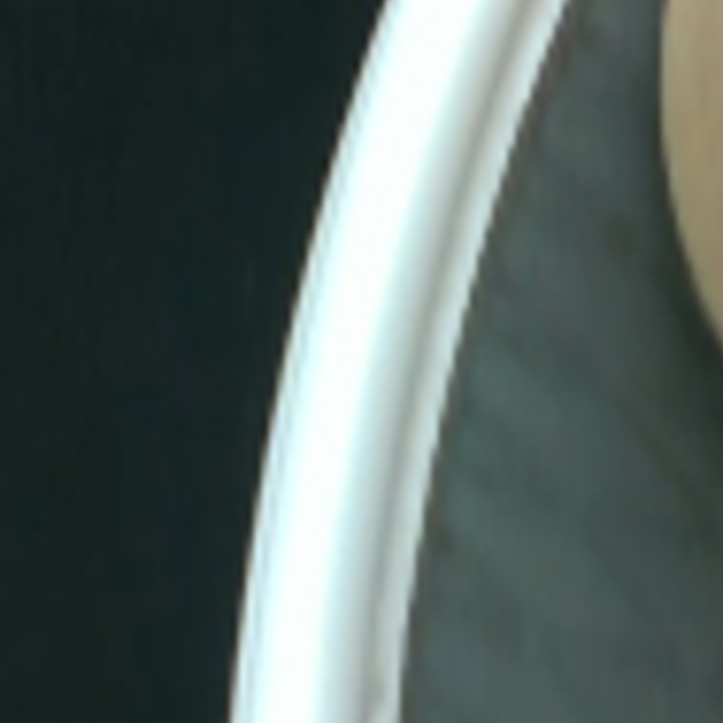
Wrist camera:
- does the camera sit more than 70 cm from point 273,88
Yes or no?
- no
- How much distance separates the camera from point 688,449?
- 21.0 cm
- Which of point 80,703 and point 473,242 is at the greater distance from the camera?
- point 80,703
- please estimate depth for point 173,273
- 39.2 cm
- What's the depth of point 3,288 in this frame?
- 39.3 cm
